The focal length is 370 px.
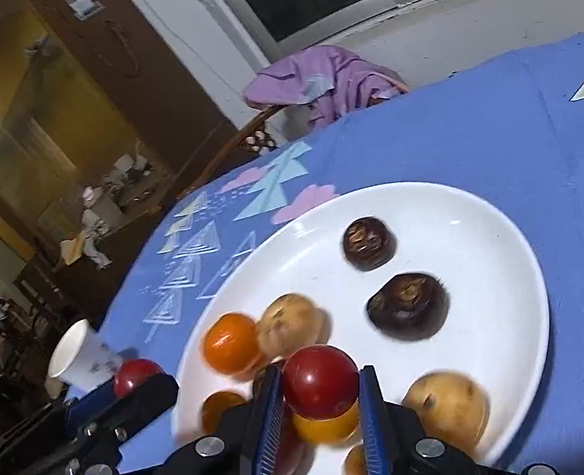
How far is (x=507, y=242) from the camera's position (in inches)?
7.30

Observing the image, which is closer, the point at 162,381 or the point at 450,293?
the point at 162,381

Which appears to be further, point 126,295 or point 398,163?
point 126,295

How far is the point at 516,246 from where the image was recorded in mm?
177

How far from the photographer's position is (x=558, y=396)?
0.137 m

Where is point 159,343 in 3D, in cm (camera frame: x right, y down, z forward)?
(-15.4, 11.7, 39.6)

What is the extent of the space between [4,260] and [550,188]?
4.858 meters

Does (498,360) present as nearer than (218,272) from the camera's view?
Yes

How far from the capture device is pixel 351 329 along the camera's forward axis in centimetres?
24.4

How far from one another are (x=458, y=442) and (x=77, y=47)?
1301 millimetres

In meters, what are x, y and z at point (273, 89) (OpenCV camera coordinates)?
(-0.061, -0.445, 1.060)

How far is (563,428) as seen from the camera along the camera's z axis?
124 mm

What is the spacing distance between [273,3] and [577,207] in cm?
139.4

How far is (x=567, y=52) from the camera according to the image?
1.038 ft

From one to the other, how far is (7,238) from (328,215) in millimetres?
4518

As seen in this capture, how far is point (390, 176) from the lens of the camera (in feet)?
1.139

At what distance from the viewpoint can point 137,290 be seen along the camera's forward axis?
53.6 centimetres
